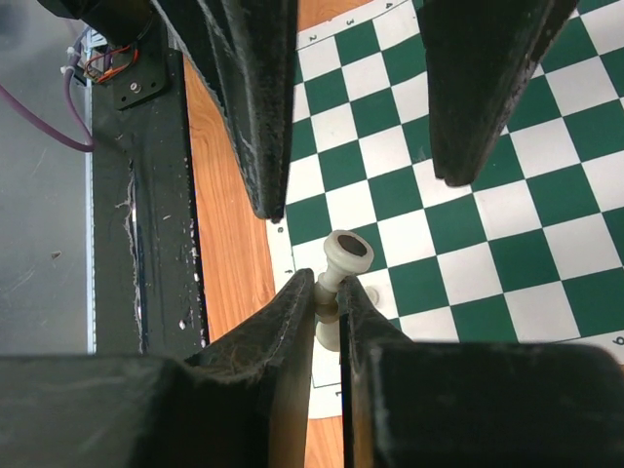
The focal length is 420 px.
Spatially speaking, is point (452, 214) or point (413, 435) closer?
point (413, 435)

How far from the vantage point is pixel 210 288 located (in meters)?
0.372

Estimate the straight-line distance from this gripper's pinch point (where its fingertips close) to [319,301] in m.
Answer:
0.014

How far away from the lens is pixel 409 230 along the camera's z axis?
0.309 m

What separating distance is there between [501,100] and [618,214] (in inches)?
8.44

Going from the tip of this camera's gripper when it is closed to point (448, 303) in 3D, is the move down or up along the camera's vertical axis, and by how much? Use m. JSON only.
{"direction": "down", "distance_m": 0.032}

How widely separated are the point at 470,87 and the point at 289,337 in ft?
0.265

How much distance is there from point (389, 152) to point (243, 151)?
247 millimetres

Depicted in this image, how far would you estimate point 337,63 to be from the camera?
0.370 metres

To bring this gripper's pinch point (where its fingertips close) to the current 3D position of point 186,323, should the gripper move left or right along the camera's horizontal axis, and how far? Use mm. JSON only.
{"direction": "left", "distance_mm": 114}

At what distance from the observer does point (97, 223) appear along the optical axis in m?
0.442

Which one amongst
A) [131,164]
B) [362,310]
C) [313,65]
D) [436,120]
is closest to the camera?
[362,310]

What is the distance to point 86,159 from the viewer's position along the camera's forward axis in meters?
0.473

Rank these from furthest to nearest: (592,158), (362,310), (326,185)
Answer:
1. (326,185)
2. (592,158)
3. (362,310)

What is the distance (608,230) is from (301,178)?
0.752 ft

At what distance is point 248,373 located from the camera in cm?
6.2

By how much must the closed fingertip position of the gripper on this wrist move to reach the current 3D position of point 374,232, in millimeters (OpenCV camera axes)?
(43, -18, 171)

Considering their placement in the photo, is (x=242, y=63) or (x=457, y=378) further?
(x=242, y=63)

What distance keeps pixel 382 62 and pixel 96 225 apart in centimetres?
32.4

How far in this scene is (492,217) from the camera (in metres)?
0.286

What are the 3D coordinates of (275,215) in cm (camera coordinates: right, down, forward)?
(-0.8, -0.4, 10.1)

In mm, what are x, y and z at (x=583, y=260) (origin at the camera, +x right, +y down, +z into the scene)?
(176, 17, 257)

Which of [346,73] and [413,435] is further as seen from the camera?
[346,73]

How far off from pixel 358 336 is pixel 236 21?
64 millimetres

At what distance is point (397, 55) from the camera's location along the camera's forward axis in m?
0.348

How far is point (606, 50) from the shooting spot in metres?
0.280

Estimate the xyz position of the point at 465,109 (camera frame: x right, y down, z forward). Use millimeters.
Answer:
(43, -35, 114)
